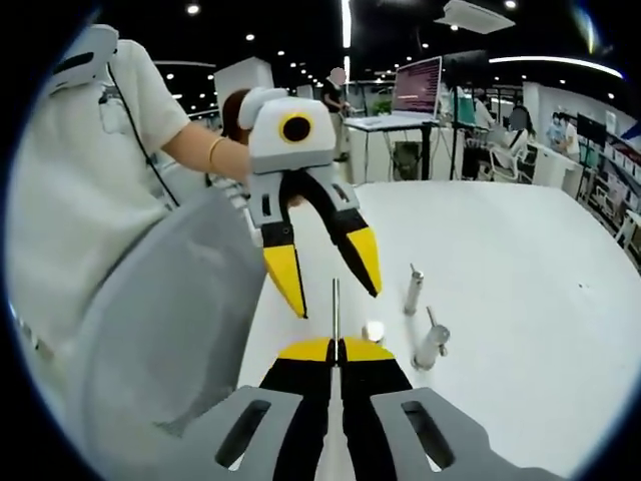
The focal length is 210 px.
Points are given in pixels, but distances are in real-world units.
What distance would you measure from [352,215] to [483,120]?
4.269 m

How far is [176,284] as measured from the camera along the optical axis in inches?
8.43

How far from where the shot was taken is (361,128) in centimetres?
57.5

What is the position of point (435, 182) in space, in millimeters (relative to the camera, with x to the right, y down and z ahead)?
(309, -185, 561)

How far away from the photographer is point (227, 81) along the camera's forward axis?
2964mm

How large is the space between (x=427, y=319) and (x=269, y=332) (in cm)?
19.4

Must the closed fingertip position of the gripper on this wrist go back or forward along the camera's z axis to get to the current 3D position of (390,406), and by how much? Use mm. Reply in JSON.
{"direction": "back", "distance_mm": 77}

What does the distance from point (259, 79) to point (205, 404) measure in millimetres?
4721

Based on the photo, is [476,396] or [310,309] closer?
[476,396]

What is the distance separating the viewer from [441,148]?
5.593 ft

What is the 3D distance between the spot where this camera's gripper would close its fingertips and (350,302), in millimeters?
145

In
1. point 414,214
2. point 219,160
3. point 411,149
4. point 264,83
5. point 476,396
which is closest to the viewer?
point 476,396

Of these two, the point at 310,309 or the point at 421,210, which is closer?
the point at 310,309

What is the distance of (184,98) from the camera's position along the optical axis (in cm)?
318.0

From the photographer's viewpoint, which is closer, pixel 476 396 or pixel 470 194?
pixel 476 396

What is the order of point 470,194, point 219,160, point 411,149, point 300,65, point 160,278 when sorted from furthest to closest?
point 300,65 > point 411,149 > point 470,194 > point 219,160 > point 160,278

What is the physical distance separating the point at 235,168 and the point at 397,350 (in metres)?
0.311

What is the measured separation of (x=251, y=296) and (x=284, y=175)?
0.205 m

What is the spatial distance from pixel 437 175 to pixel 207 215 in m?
2.142

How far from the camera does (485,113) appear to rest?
2.505 meters

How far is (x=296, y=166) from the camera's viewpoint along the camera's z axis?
18.0 cm

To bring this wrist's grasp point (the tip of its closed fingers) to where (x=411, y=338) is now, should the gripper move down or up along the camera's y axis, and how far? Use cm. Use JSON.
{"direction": "down", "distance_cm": 4.4}

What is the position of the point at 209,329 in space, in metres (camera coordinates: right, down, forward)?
(-0.161, 0.112, 0.232)

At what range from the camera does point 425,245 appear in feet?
1.118

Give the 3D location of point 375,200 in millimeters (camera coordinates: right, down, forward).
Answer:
(105, -106, 495)

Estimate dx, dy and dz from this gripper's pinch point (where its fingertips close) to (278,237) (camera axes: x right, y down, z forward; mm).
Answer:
(-39, -66, 14)

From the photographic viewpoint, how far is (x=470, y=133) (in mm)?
1914
